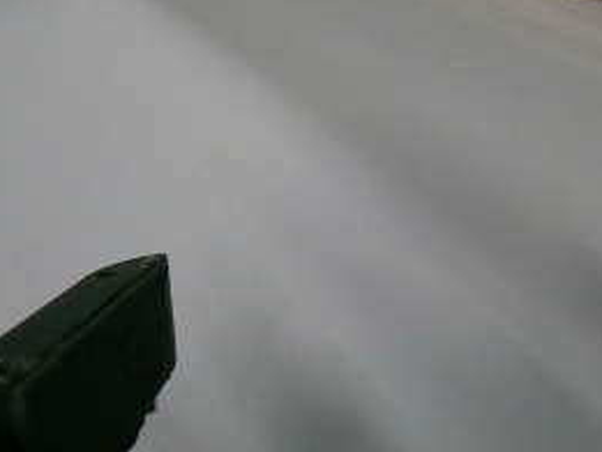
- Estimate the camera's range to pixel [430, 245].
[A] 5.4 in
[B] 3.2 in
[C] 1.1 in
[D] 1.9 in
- [A]
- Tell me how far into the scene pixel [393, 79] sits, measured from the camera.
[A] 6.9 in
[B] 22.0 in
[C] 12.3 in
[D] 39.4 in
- [A]
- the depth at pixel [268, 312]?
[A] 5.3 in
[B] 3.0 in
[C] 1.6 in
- [A]
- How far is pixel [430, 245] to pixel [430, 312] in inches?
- 0.8 in.
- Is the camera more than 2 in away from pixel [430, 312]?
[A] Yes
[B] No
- [A]
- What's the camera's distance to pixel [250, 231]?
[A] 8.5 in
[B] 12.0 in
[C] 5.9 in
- [C]
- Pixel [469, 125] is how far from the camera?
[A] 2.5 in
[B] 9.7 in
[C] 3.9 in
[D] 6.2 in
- [D]
